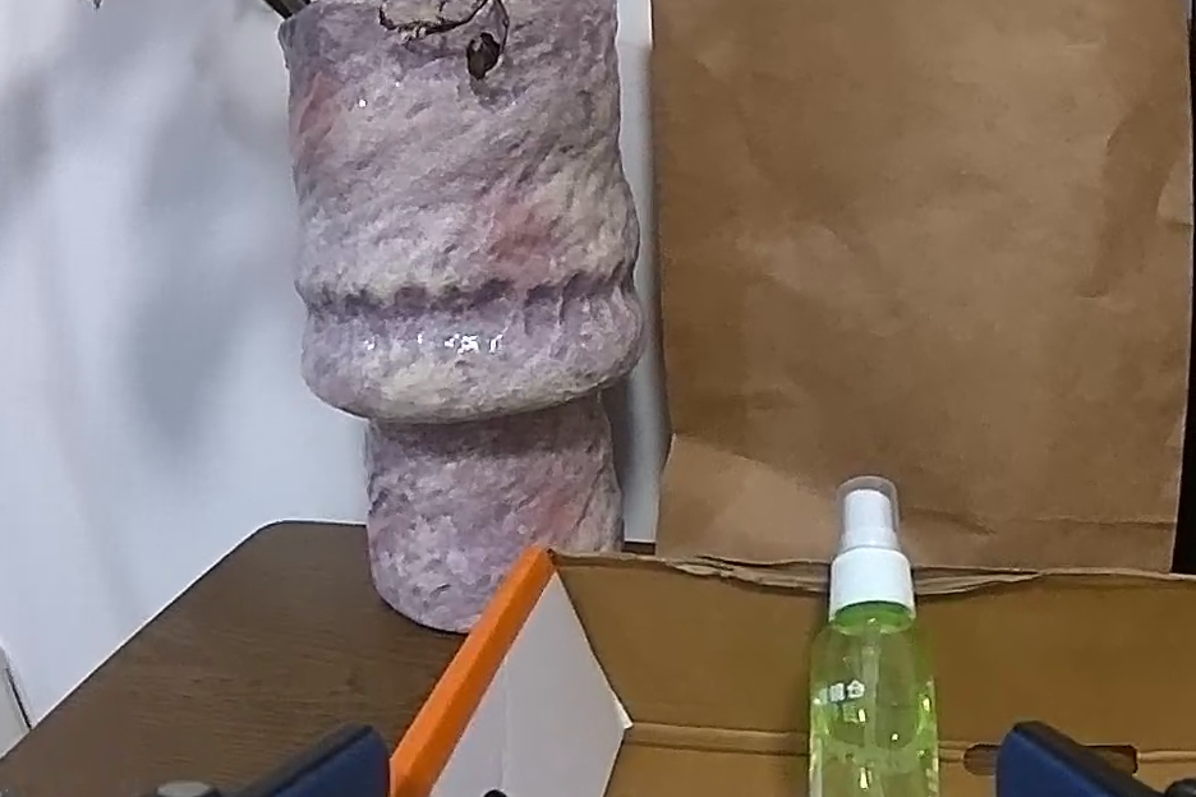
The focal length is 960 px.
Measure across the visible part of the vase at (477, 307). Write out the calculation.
True size ~ 12.2 cm
Opposite edges: (307, 319), (636, 296)
Size in the image = sqrt((636 - 307)**2 + (319 - 296)**2) = 330 px
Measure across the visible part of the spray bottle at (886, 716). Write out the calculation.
True size ~ 3.1 cm
Opposite edges: (810, 716), (935, 716)
Size in the image = 935 - 810 = 125 px
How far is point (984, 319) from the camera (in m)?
0.324
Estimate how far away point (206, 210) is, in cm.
44.0
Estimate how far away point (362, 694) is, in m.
0.331
